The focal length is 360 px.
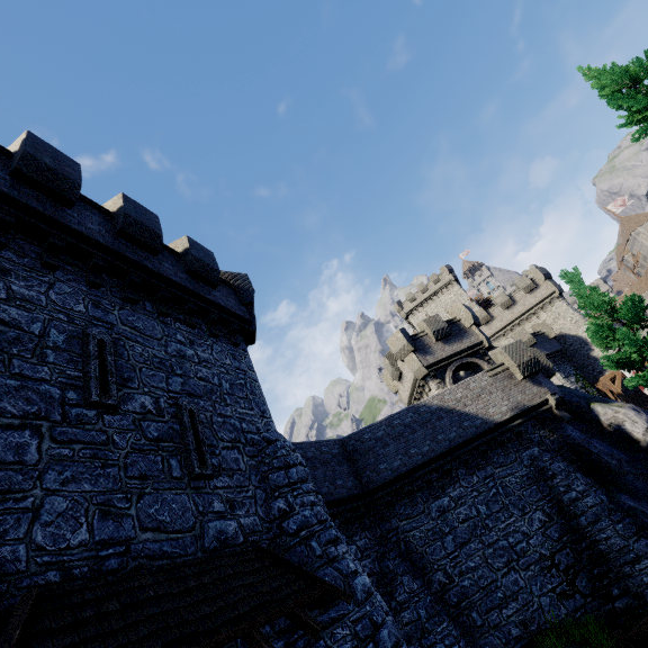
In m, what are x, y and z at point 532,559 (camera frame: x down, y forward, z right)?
(9.24, 14.11, 8.22)

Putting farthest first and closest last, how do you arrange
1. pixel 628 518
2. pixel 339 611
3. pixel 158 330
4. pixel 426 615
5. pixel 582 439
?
pixel 582 439, pixel 628 518, pixel 426 615, pixel 158 330, pixel 339 611

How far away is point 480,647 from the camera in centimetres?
1275

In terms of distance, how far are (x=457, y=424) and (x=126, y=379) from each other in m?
14.3

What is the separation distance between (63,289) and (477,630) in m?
17.1

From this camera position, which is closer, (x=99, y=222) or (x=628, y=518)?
(x=99, y=222)

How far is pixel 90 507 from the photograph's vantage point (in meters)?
5.95

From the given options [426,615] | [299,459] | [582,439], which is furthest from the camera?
[582,439]

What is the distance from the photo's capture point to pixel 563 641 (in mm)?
11555

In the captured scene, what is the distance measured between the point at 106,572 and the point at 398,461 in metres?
12.8

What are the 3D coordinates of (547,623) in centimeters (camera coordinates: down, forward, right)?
(1078, 1297, 806)

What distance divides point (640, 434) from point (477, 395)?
6892mm

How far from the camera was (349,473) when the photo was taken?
15.7 metres

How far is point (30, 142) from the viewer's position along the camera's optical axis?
9246mm

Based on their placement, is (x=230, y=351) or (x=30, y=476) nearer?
(x=30, y=476)

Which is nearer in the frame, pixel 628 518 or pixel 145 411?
pixel 145 411

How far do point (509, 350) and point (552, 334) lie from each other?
22071mm

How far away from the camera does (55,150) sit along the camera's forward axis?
9.95 meters

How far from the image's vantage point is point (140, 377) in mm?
8565

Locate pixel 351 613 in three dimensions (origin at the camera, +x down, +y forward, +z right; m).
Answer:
(6.22, 7.88, 0.61)

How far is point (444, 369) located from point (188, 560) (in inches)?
802

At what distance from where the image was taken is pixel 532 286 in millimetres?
40312

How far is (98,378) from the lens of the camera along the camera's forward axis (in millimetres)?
7500
